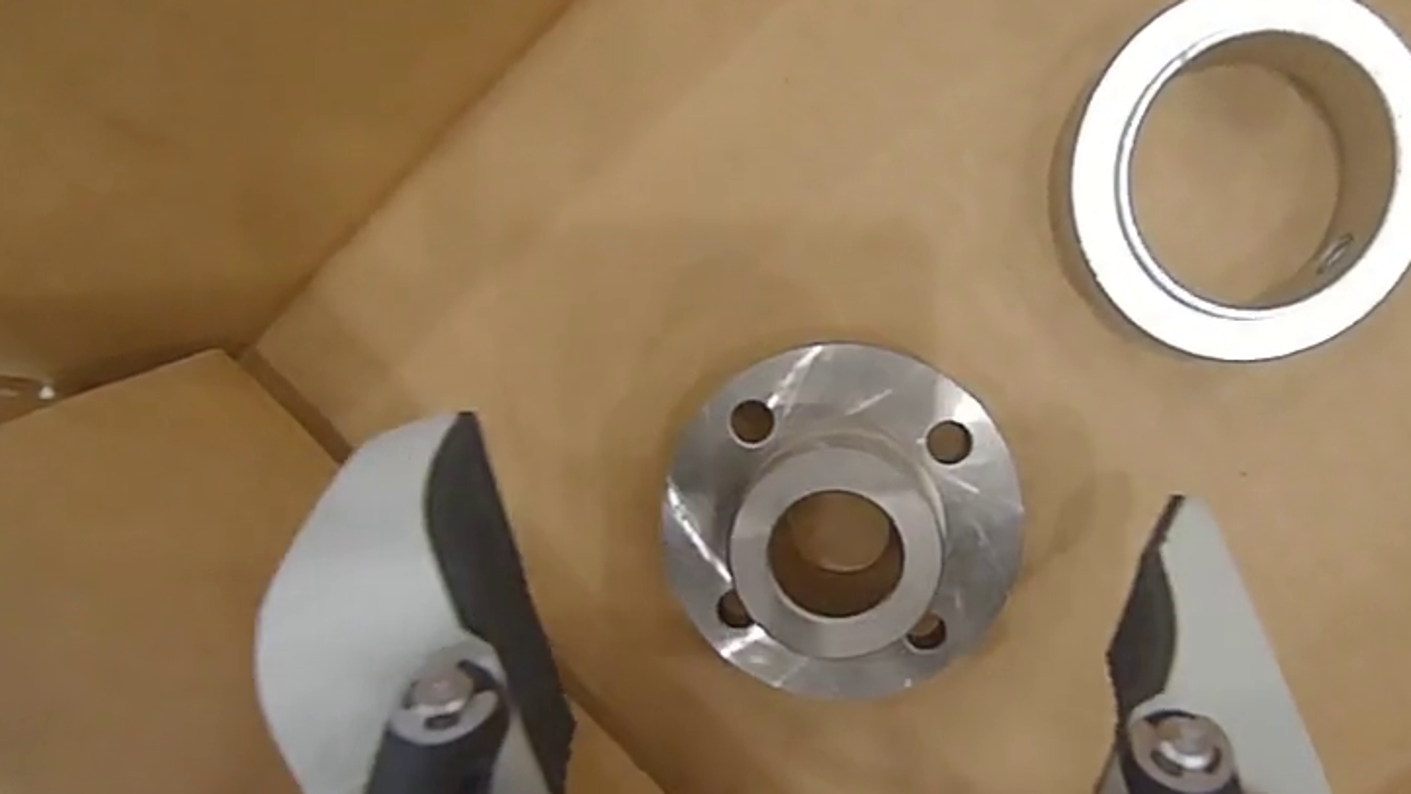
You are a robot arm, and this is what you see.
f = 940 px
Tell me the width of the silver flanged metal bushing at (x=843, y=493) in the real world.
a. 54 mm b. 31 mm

a

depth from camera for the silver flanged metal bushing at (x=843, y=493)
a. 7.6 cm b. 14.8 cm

b

